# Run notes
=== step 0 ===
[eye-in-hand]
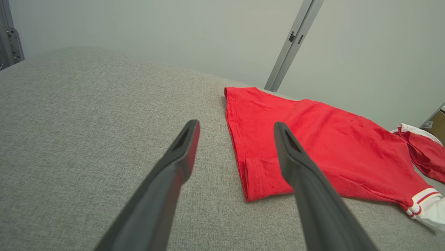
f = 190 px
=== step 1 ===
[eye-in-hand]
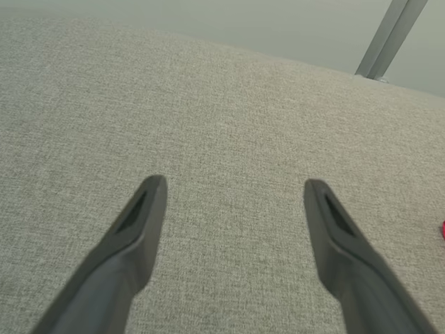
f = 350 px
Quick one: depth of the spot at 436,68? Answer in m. 0.704
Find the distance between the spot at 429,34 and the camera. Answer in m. 0.657
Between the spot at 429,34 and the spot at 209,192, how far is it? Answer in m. 0.653
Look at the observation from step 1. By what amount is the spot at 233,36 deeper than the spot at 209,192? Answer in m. 0.446
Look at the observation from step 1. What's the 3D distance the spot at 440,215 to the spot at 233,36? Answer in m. 0.522
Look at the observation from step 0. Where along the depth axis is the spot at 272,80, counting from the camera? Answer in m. 0.769
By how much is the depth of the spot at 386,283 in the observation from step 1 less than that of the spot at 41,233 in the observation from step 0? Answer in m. 0.071
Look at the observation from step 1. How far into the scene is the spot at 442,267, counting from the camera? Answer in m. 0.219
